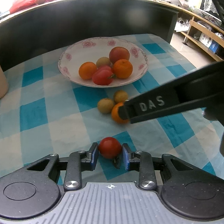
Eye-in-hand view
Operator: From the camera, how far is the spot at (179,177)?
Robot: Roughly 6.1 cm
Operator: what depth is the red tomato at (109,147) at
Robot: Roughly 13.9 cm
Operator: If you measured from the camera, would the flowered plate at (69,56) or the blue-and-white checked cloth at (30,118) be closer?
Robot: The blue-and-white checked cloth
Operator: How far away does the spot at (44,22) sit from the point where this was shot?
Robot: Roughly 21.9 cm
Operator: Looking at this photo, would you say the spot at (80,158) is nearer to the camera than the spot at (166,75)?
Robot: Yes
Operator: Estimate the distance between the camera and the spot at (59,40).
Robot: Roughly 28.5 cm
